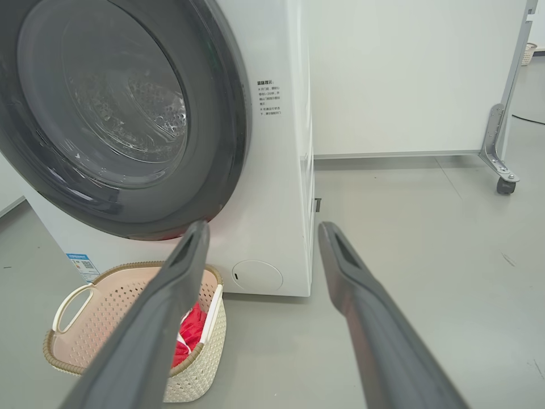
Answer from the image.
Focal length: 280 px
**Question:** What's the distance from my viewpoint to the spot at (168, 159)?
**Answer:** Depth: 45.8 cm.

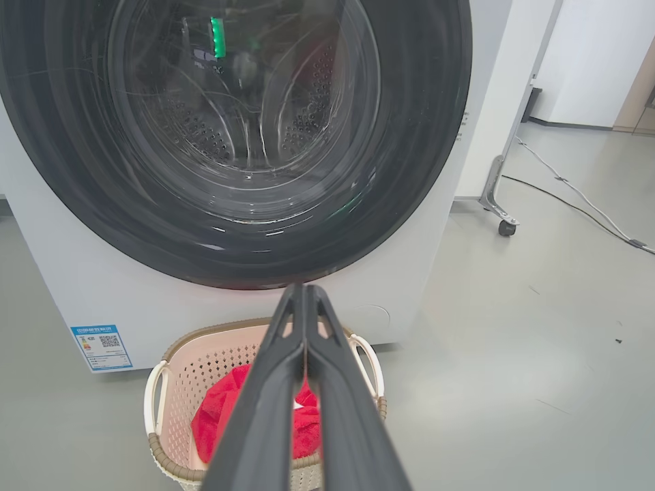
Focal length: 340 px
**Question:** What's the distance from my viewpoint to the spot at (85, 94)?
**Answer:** Depth: 31.9 cm.

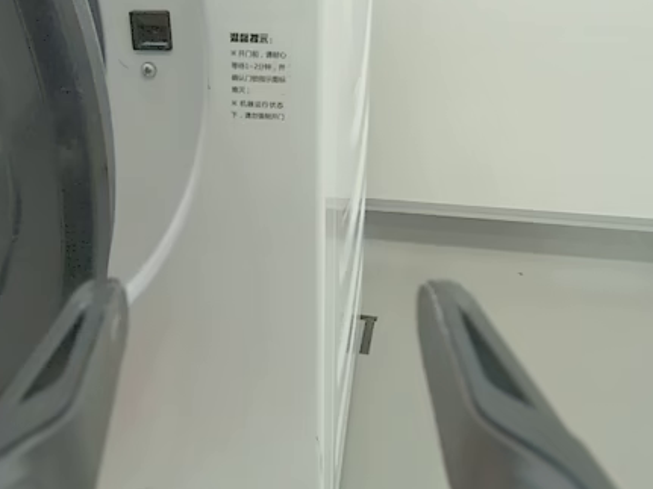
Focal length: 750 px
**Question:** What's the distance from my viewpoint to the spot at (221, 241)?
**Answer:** Depth: 41.1 cm.

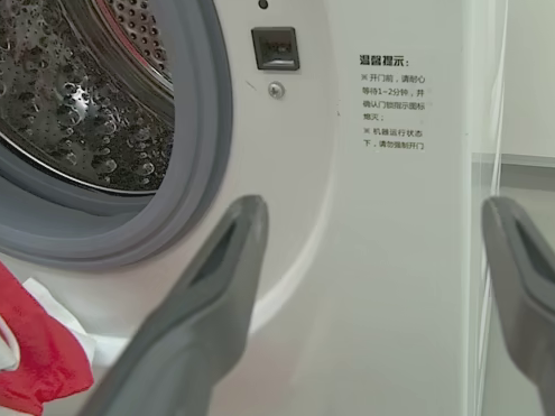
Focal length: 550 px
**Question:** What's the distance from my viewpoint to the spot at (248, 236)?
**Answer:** Depth: 9.3 cm.

